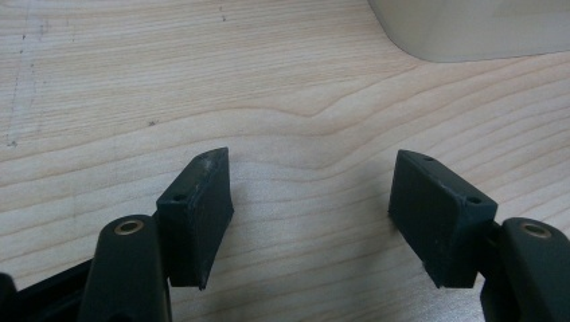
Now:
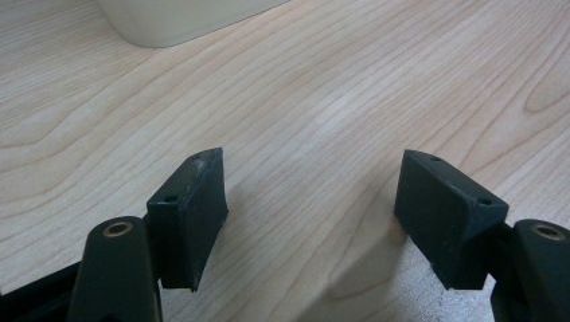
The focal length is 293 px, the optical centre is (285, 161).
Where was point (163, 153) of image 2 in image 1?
hidden
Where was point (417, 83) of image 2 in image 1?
out of view
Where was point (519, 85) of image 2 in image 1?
out of view
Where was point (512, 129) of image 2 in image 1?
out of view
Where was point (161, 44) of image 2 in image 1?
[432, 58]
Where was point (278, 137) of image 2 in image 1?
[554, 201]
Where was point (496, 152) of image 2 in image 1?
out of view
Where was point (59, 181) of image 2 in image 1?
[330, 163]
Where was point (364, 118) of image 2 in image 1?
out of view
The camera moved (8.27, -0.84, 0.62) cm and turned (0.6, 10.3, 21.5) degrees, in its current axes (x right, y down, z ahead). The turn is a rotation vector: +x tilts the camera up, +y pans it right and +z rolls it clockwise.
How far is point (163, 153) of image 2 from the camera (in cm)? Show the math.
In image 1: hidden, so can't triangulate
Depth ≈ 11.7 cm
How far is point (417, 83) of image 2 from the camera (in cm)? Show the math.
In image 1: out of view, so can't triangulate
Depth ≈ 13.5 cm
